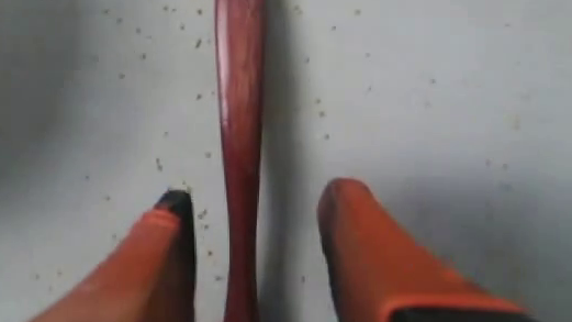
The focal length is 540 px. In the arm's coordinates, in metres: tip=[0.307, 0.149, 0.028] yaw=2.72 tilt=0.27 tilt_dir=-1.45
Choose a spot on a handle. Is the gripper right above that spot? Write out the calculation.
Handle: pixel (238, 117)
Where the gripper would land: (278, 178)
Error right in the picture ~ -0.011 m
Error up in the picture ~ 0.020 m
Picture right, in the arm's axes = (cos(yaw), sin(yaw)) = (cos(2.72), sin(2.72)) = (-0.912, 0.409)
Picture up, in the arm's axes = (-sin(yaw), cos(yaw)) = (-0.409, -0.912)
Move = error right * picture right + error up * picture up = -0.011 * (-0.912, 0.409) + 0.020 * (-0.409, -0.912) = (0.002, -0.023) m
New position = tip + move = (0.307, 0.149) + (0.002, -0.023) = (0.309, 0.126) m
Distance to move = sqrt(0.002**2 + (-0.023)**2) = 0.023 m
Lined up (within 0.02 m)? 0.023 >= 0.02, so no
